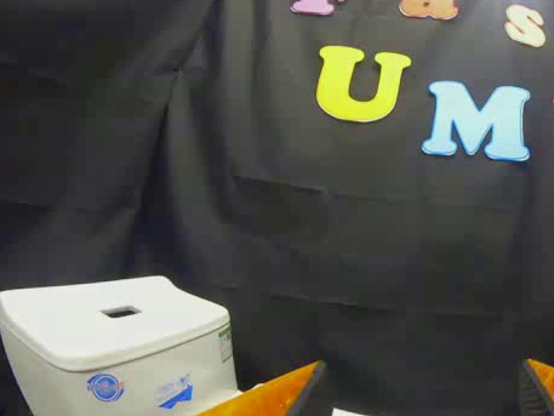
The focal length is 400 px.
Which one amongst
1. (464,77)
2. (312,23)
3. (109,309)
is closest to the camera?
(109,309)

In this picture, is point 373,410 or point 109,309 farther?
point 373,410

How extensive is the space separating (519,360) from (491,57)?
4.261 feet

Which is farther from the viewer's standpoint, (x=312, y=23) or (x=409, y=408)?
(x=312, y=23)

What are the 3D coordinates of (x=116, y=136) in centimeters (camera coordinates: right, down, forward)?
(-54.4, -24.8, 121.2)

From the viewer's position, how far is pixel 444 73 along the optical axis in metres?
1.31

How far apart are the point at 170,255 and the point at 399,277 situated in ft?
2.50

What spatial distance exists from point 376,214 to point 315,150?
32.5 centimetres

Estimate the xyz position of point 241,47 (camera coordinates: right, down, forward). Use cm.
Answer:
(-18.4, -68.6, 143.3)

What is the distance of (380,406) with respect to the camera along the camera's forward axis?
109.3cm

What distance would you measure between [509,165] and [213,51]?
1.21 metres

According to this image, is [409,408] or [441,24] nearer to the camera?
[409,408]

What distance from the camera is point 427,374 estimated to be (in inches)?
42.42

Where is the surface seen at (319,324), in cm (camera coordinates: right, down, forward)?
(11.3, 41.5, 120.1)

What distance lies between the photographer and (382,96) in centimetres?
135.2

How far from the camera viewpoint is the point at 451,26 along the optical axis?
1.36 meters

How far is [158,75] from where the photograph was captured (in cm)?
134.6

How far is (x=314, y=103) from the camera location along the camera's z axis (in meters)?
1.39

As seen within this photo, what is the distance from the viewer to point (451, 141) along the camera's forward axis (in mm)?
1239

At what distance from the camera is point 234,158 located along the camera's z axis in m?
1.35

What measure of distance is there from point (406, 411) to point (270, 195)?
914 millimetres

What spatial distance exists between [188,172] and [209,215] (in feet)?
0.58

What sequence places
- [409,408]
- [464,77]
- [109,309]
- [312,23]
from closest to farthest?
[109,309]
[409,408]
[464,77]
[312,23]
